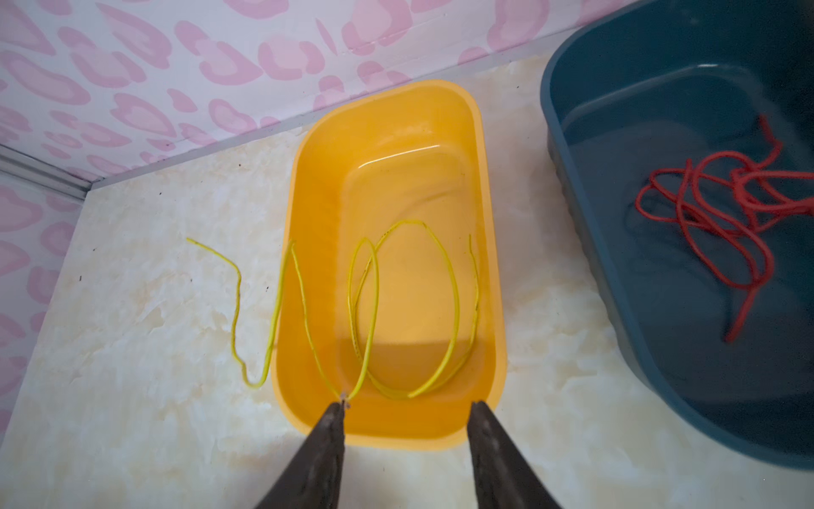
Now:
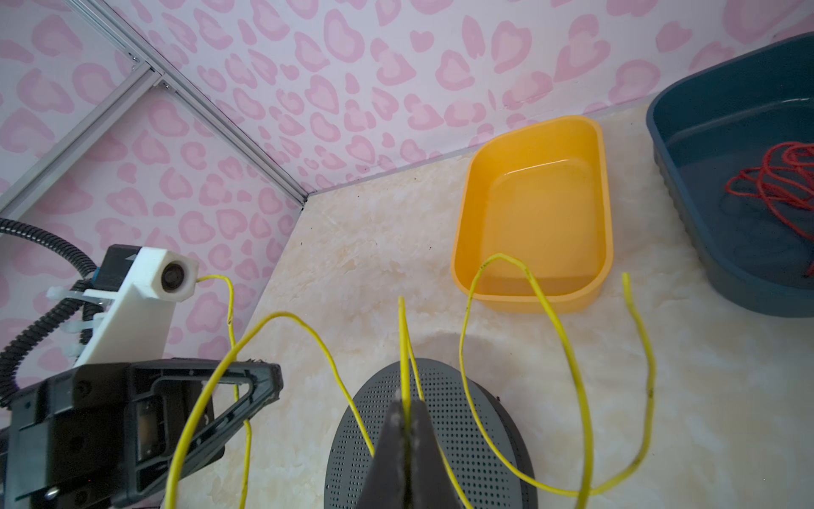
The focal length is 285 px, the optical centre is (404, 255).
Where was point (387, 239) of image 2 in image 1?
[206, 272]
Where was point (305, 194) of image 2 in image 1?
[86, 184]
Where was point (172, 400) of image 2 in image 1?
moved
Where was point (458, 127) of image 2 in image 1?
[289, 80]
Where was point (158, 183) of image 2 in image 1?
out of view
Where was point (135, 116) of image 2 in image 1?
out of view
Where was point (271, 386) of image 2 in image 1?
moved
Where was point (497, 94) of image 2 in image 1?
[333, 29]
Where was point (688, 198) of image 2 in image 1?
[606, 255]
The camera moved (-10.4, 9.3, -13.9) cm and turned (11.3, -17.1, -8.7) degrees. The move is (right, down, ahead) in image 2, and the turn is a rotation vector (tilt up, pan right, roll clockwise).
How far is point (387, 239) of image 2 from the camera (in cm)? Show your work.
Match in image 1: (206, 272)
Lens distortion: small
Corrected for the turn = (206, 272) rotated by (-11.3, 17.1, 8.7) degrees = (306, 302)
Shift in x = 306 - 387 = -81 px
Pixels from centre = 306 - 404 = -98 px
Depth = (focal length * move right - pixels from centre * move ahead) / shift = (285 * (-10.4) - (-98) * (-13.9)) / (-81) = (-2964 - 1362.2) / (-81) = -4326.2 / (-81) = 53.4 cm
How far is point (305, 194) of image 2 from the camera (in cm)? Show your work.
Match in image 1: (86, 184)
Lens distortion: small
Corrected for the turn = (86, 184) rotated by (-11.3, 17.1, 8.7) degrees = (246, 221)
Shift in x = 246 - 305 = -59 px
Pixels from centre = 246 - 404 = -158 px
Depth = (focal length * move right - pixels from centre * move ahead) / shift = (285 * (-10.4) - (-158) * (-13.9)) / (-59) = (-2964 - 2196.2) / (-59) = -5160.2 / (-59) = 87.5 cm
